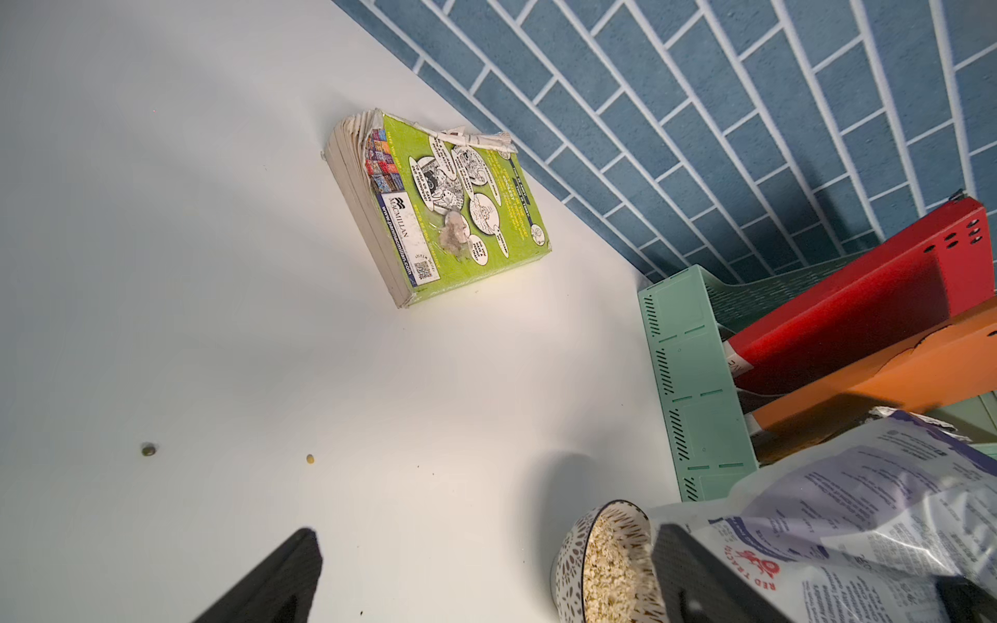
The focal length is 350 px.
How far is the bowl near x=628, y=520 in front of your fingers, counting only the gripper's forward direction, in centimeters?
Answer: about 12.1 cm
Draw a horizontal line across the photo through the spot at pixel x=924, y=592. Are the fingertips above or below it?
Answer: above
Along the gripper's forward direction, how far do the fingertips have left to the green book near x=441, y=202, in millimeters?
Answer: about 225 mm
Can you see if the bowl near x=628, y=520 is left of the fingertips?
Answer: no
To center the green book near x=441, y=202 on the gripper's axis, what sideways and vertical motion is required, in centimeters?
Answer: left by 3.6 cm, up by 5.1 cm
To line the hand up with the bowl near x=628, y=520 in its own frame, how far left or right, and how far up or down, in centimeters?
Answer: right by 11.1 cm, down by 15.8 cm
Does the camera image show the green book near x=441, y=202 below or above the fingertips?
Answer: above
